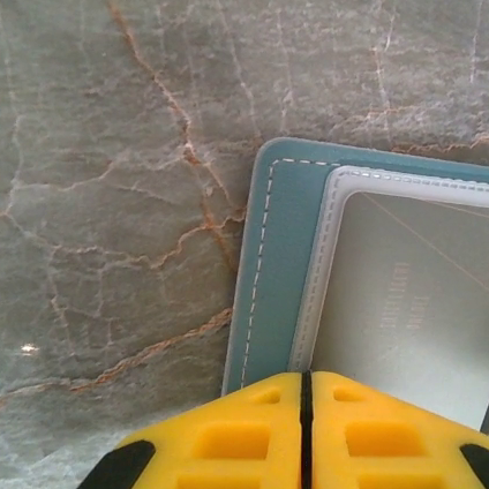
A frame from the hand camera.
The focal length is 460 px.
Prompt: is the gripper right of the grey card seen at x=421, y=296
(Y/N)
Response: N.

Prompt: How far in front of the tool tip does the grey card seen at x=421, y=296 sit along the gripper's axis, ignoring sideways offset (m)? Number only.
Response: 0.01

